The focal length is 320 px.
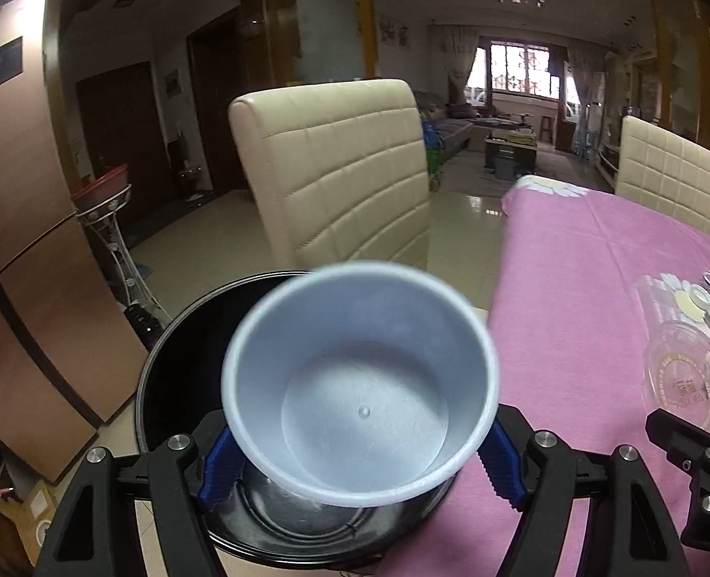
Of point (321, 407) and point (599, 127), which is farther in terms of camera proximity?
point (599, 127)

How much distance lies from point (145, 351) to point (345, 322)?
4.440 ft

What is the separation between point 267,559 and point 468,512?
0.105 m

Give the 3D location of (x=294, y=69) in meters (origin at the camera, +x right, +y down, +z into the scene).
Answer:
(-0.509, -1.816, 2.120)

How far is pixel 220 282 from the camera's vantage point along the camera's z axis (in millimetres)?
1804

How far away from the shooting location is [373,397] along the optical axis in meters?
0.112

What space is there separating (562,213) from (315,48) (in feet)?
8.638

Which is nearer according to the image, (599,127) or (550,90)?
(599,127)

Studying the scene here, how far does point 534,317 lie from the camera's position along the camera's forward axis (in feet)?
0.797

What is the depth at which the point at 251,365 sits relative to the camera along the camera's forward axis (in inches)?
3.76

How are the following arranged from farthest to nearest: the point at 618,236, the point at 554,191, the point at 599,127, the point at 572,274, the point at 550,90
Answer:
1. the point at 550,90
2. the point at 599,127
3. the point at 554,191
4. the point at 618,236
5. the point at 572,274

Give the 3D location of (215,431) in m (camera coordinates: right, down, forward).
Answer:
(-0.041, 0.041, 0.079)

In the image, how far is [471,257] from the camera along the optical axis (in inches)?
69.85

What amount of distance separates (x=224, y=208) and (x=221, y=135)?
93.0cm

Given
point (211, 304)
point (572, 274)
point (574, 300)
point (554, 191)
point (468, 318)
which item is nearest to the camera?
point (468, 318)

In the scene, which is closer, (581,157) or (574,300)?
(574,300)

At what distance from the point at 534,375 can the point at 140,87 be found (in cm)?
433.4

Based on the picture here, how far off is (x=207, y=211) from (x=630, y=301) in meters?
3.363

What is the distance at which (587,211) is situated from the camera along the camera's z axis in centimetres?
42.3

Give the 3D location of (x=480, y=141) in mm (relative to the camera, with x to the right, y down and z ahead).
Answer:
(1771, -2098, 3888)

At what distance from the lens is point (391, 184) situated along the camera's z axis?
489 millimetres

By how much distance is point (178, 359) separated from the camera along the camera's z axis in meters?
0.194

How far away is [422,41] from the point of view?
155.83 inches
